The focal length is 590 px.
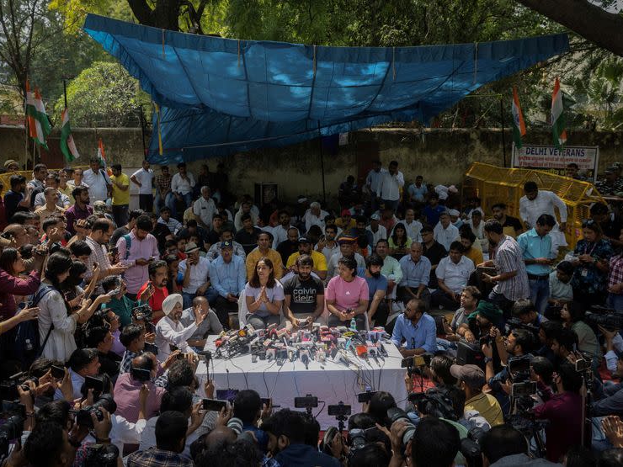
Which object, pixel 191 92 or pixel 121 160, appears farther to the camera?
pixel 121 160

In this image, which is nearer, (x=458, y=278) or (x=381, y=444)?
(x=381, y=444)

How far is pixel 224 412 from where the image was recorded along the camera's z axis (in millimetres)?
3773

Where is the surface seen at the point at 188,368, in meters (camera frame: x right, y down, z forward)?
(-0.90, 0.99, 4.31)

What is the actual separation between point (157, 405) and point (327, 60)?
12.8ft

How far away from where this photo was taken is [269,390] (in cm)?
505

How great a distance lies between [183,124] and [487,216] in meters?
6.02

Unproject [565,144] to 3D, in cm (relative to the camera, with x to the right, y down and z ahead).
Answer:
(556, -196, 1309)

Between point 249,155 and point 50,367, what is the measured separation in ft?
27.1

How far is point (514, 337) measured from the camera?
5191mm

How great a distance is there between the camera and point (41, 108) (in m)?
9.62

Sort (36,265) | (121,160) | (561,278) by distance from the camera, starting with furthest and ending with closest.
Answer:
(121,160) → (561,278) → (36,265)

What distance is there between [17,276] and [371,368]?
317 centimetres

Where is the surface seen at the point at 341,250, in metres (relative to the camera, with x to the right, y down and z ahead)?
(0.38, 0.21, 7.52)

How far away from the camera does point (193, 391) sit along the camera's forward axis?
14.4ft

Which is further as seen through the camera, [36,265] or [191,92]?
[191,92]

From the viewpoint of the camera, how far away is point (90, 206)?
917cm

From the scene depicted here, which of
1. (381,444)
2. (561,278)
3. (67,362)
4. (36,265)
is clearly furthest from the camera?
(561,278)

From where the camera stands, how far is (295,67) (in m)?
6.76

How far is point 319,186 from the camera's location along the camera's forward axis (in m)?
12.2

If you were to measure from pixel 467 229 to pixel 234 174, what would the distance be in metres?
5.50

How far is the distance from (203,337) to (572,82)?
1352 centimetres

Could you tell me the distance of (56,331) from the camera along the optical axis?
4798 mm
